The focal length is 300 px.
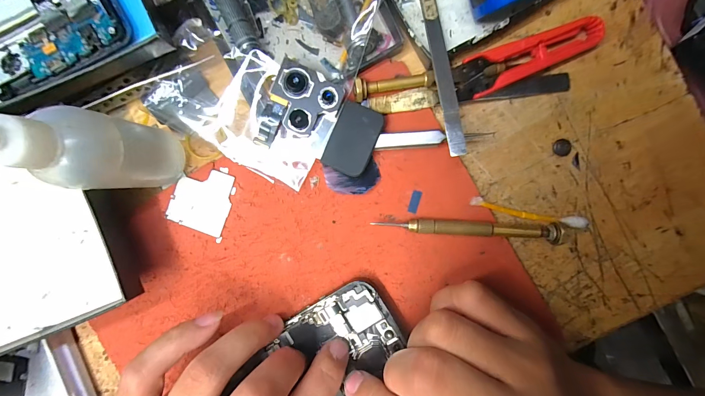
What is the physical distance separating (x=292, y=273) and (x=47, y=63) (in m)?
0.162

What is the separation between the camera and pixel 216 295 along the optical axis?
191mm

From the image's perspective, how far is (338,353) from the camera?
6.69 inches

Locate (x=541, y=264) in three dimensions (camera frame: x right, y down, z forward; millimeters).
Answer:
(120, 42, 190)

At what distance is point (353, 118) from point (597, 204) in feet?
0.529

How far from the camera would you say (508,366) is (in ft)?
0.427

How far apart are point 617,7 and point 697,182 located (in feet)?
0.386

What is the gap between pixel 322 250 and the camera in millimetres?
188

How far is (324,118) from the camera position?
0.175m

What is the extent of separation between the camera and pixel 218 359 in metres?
0.140

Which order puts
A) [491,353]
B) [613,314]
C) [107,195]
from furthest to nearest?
[613,314]
[107,195]
[491,353]

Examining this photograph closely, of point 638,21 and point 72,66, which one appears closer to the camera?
point 72,66

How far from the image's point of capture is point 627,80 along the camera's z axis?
184 millimetres

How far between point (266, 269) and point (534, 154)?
0.603 ft

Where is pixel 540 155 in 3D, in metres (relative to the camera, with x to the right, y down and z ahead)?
(0.118, -0.027, 0.188)

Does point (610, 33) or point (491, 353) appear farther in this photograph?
point (610, 33)

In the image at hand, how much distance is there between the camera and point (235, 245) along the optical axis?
18.9 centimetres

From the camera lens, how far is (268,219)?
189 mm

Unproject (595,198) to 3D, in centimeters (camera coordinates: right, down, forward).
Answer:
(15.1, 0.0, 18.7)

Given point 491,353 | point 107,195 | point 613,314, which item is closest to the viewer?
point 491,353

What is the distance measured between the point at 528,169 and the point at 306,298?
0.162m

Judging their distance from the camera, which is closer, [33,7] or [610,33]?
[33,7]

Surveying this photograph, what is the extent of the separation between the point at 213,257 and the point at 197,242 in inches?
0.55
